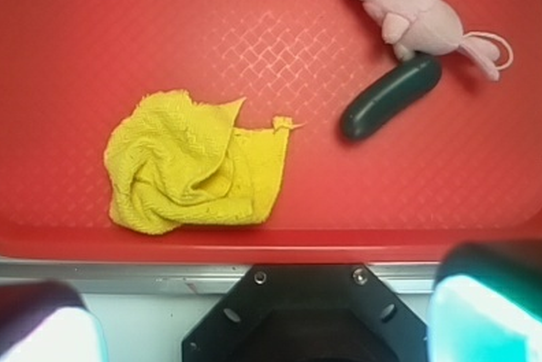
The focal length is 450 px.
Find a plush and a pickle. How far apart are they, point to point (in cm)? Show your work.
Plush: at (414, 18), depth ≈ 25.7 cm
Pickle: at (389, 99), depth ≈ 26.6 cm
Offset across the image ≈ 4.7 cm
Depth offset = 26.6 − 25.7 = 0.9 cm
Distance = √(offset across the image² + depth offset²) = √(4.7² + 0.9²) = 4.8 cm
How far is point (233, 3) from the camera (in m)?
0.29
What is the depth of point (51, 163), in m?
0.28
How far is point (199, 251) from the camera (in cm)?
26.7
